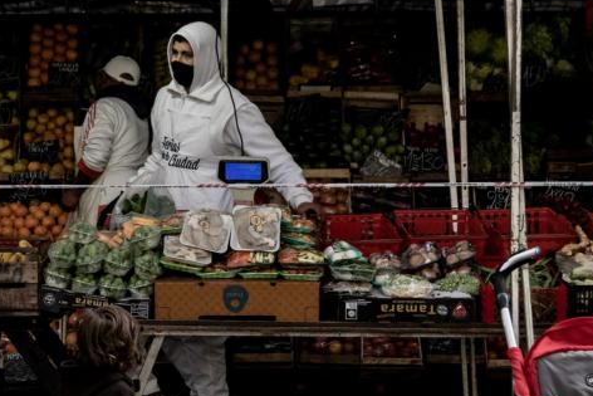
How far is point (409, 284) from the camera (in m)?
6.301
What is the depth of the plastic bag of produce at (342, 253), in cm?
635.2
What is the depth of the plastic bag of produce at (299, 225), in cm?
650.0
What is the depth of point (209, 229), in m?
6.293
